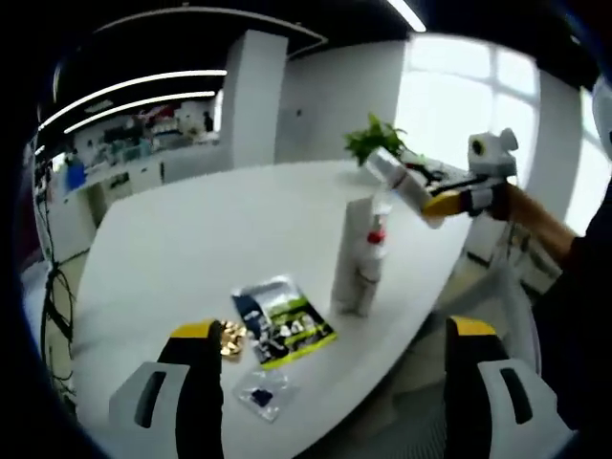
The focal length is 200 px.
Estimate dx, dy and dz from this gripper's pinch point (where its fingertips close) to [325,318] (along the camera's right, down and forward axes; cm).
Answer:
(0.2, 7.9, 17.4)

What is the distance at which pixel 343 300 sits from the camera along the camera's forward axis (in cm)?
29.6

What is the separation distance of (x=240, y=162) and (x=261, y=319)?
8.889ft

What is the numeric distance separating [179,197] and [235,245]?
1.533ft

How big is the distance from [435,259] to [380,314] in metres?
0.27

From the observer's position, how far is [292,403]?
6.94 inches

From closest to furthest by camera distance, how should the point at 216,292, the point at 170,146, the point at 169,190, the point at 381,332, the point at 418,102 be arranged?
the point at 381,332
the point at 216,292
the point at 169,190
the point at 418,102
the point at 170,146

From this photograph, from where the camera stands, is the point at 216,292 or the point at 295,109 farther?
the point at 295,109

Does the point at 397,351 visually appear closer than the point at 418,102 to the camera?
Yes

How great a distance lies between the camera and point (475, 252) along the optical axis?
73.61 inches

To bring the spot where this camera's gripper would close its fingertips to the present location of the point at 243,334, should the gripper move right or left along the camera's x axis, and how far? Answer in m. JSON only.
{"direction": "left", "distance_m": 0.116}

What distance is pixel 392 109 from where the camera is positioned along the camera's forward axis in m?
1.98

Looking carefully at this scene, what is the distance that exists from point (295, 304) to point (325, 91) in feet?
9.87

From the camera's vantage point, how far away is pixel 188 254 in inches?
14.83

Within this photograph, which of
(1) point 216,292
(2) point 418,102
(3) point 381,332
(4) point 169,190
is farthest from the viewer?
(2) point 418,102

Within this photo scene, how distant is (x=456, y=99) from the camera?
1467 mm

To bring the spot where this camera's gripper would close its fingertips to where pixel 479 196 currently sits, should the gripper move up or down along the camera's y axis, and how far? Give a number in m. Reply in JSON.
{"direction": "up", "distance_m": 0.097}

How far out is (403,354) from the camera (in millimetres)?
258

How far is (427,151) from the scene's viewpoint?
6.309ft

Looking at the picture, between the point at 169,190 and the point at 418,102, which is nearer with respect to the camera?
the point at 169,190

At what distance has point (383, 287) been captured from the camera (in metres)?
0.38

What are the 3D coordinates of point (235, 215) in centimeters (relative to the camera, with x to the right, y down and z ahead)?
(-26.9, -6.0, 56.2)

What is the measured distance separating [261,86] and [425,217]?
286.7 cm

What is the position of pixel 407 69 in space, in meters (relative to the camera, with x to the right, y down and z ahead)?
(0.958, -1.953, 1.641)

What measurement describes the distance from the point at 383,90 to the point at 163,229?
258.1 centimetres

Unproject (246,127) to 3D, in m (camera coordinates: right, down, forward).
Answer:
(-1.059, -1.434, 2.274)

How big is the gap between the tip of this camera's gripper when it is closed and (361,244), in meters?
0.15
